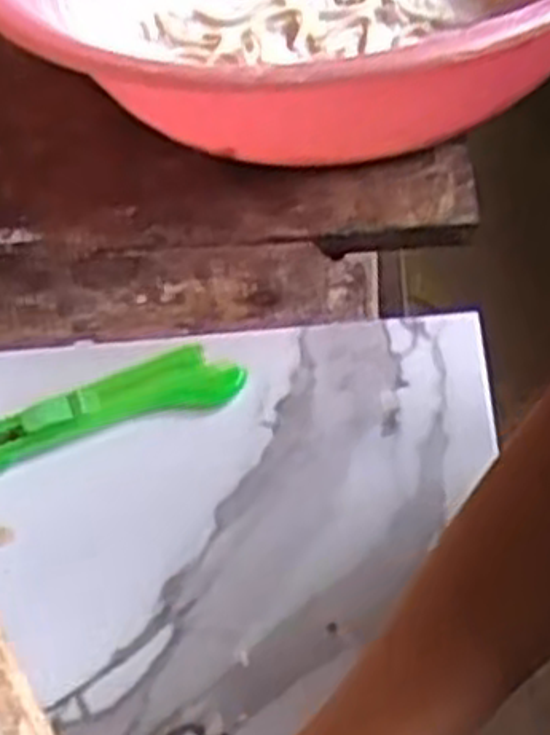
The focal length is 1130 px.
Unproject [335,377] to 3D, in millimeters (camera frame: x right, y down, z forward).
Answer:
(28, 4, 528)

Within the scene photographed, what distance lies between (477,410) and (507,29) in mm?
174

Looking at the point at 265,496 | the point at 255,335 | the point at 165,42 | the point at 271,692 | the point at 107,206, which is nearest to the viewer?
the point at 271,692

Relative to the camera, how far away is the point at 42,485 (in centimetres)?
51.2

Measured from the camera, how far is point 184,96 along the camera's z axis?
523 mm

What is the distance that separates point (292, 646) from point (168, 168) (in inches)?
12.39

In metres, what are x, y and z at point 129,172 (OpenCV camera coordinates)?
(-0.083, -0.111, 0.650)

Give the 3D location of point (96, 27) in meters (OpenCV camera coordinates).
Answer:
(-0.116, -0.221, 0.736)

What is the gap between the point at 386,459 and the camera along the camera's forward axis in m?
0.499

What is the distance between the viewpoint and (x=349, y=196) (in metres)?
0.617

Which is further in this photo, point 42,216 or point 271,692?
point 42,216

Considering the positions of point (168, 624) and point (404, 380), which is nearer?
point (168, 624)

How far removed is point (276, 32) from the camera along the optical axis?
0.709 metres

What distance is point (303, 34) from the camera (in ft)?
2.291

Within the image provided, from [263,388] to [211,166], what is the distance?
0.592ft

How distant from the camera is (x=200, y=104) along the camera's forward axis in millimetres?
531

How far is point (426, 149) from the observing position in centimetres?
62.4

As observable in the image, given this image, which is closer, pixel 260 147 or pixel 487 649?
pixel 487 649

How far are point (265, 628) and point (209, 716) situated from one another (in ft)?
0.131

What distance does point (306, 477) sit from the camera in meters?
0.498

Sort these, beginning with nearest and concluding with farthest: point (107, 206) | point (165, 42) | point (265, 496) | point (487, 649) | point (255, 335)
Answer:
point (487, 649), point (265, 496), point (255, 335), point (107, 206), point (165, 42)

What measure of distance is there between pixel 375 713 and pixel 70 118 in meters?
0.437

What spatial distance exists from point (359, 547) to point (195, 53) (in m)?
0.372
